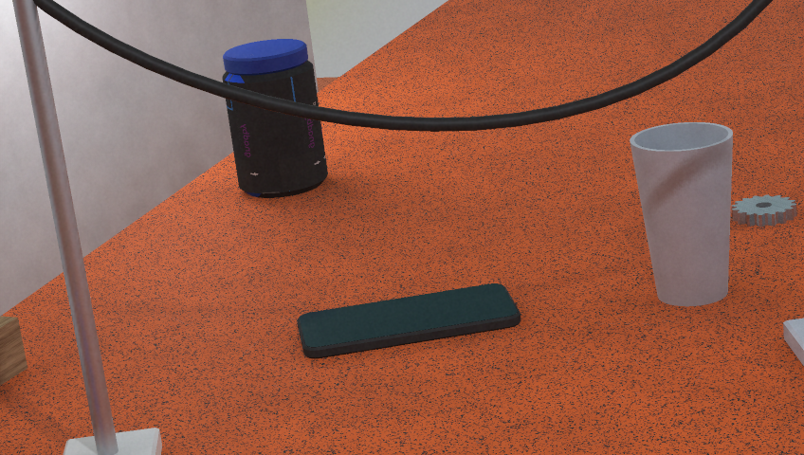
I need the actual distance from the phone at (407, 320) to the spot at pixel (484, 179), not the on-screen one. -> 34 cm.
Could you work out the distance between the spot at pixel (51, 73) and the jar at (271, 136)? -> 47 cm.
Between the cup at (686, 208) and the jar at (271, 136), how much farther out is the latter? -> 36 cm.
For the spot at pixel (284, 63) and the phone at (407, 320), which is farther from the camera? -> The spot at pixel (284, 63).
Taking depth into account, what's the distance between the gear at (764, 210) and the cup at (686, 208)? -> 19 cm.
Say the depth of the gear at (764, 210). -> 134 cm.
